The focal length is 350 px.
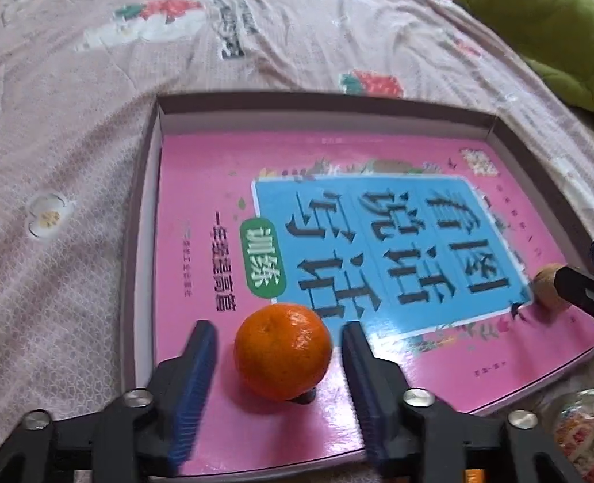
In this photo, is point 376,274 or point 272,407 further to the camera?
point 376,274

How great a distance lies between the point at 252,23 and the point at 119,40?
15.5 cm

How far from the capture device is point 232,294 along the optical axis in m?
0.169

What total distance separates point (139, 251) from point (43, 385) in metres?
0.081

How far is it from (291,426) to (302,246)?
0.311ft

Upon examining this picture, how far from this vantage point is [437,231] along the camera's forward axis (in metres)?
0.217

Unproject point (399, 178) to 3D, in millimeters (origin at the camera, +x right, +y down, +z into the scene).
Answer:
(73, -44, 241)

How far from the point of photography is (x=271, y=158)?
0.233m

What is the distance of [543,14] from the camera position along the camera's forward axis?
0.461m

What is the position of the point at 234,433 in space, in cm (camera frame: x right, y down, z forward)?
(-2.5, 7.9, 13.0)

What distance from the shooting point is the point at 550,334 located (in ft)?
0.591

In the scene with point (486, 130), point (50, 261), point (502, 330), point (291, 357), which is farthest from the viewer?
point (486, 130)

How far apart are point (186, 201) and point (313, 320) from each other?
4.32 inches

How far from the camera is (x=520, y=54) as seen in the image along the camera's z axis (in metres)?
0.529

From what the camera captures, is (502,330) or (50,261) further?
(502,330)

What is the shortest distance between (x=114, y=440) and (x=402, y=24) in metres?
0.576

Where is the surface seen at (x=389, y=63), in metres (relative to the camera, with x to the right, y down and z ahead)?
(0.109, -0.206, 0.366)

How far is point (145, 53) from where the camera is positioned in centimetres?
29.3

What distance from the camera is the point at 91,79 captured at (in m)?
0.256

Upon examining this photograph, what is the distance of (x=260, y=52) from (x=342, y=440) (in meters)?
0.336

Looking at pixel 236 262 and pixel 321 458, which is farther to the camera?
pixel 236 262

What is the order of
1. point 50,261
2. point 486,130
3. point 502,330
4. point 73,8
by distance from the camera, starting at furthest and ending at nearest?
point 73,8 → point 486,130 → point 502,330 → point 50,261

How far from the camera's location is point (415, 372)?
0.158m
